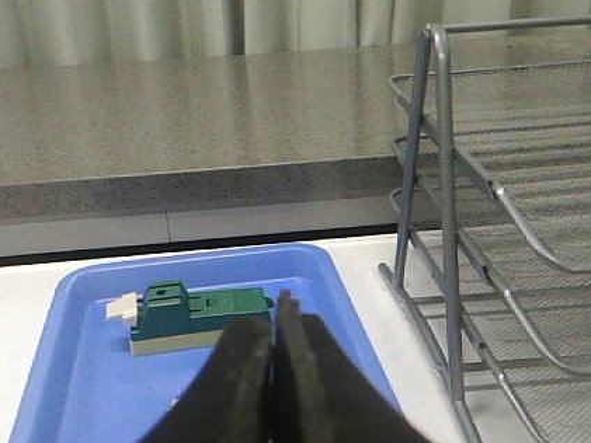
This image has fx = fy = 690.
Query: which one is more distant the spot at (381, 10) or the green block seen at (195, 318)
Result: The spot at (381, 10)
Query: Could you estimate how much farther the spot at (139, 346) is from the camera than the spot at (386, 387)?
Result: 8.5 cm
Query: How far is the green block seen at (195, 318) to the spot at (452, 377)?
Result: 21.2 cm
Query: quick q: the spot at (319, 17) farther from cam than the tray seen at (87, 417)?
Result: Yes
